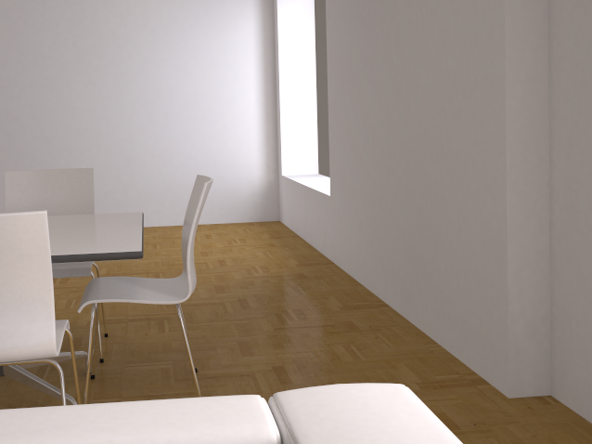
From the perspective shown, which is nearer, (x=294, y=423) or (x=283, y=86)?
(x=294, y=423)

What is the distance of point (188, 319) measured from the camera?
4.84m

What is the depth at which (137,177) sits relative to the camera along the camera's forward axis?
8776 mm

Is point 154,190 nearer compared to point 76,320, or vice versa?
point 76,320

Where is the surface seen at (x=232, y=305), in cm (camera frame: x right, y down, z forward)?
(-40, 52, 520)

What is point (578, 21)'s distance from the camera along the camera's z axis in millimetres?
3101

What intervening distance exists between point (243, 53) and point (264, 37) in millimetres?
291

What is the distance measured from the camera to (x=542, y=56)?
131 inches

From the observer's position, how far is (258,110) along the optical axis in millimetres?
8924

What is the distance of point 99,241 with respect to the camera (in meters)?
3.16

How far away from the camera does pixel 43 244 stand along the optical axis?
246cm

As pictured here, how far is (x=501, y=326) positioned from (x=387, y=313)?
56.9 inches

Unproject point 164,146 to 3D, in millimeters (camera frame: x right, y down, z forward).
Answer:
(-1418, -815, 8787)

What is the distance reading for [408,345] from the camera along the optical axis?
428 cm

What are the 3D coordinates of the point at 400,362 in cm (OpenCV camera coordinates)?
(49, 66, 399)

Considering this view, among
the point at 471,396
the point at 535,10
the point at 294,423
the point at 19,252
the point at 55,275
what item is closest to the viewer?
the point at 294,423

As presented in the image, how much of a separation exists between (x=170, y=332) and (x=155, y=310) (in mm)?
530

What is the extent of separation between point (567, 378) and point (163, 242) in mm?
4960

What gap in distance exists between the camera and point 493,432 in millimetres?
3142

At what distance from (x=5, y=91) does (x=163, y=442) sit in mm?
8206

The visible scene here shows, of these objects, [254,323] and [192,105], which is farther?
[192,105]

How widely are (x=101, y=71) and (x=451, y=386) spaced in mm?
6080

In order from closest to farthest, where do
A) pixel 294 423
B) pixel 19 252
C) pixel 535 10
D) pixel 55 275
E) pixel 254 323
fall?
pixel 294 423 → pixel 19 252 → pixel 535 10 → pixel 55 275 → pixel 254 323
